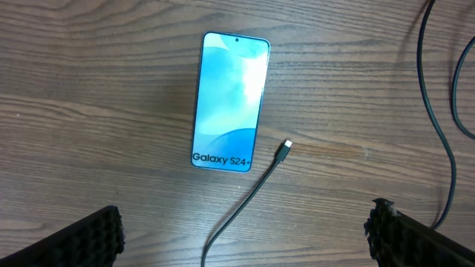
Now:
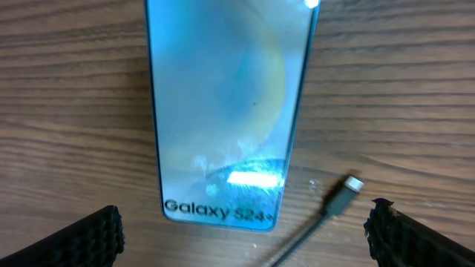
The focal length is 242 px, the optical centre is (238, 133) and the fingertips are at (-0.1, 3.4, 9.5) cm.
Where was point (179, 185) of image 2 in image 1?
[202, 143]
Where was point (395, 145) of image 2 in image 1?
[304, 124]
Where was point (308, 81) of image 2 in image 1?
[265, 93]
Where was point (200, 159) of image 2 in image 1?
[216, 128]
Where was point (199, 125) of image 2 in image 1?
[217, 110]
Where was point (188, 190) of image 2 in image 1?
[206, 146]
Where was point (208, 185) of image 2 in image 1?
[217, 144]
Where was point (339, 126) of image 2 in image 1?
[280, 114]
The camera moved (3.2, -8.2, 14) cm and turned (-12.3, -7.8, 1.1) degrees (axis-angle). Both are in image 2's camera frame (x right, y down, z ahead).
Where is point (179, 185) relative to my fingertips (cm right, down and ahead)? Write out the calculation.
Same point in image 1: (202, 143)
Lens distortion: small
Corrected for the turn = (202, 143) rotated by (12.3, 7.8, -1.1) degrees = (235, 91)
Parallax in y = 91 − 185 = -94 px
Pixels from centre = 91 − 133 = -42 px
Depth = (focal length × move down − pixels from centre × move ahead) / parallax = (242 × (-8.2) − (-42) × 14) / (-94) = (-1984.4 − (-588)) / (-94) = -1396.4 / (-94) = 14.9 cm
Right of the camera = (x − centre x) × depth / focal length = (179 − 238) × 14.9 / 242 = -3.6 cm
Down from the camera = (y − centre y) × depth / focal length = (185 − 133) × 14.9 / 242 = 3.2 cm
From the fingertips = (right, down, depth) − fingertips = (-3.6, 3.2, 14.9) − (-0.1, 3.4, 9.5) = (-3.5, -0.2, 5.4) cm
Between the fingers? no
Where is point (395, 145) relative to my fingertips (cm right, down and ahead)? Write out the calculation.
Same point in image 1: (304, 124)
Lens distortion: small
Corrected for the turn = (304, 124) rotated by (12.3, 7.8, -1.1) degrees = (343, 67)
Parallax in y = 67 − 145 = -78 px
Pixels from centre = 67 − 133 = -66 px
Depth = (focal length × move down − pixels from centre × move ahead) / parallax = (242 × (-8.2) − (-66) × 14) / (-78) = (-1984.4 − (-924)) / (-78) = -1060.4 / (-78) = 13.6 cm
Right of the camera = (x − centre x) × depth / focal length = (395 − 238) × 13.6 / 242 = 8.8 cm
Down from the camera = (y − centre y) × depth / focal length = (145 − 133) × 13.6 / 242 = 0.7 cm
From the fingertips = (right, down, depth) − fingertips = (8.8, 0.7, 13.6) − (-0.1, 3.4, 9.5) = (8.9, -2.7, 4.1) cm
Between the fingers? no
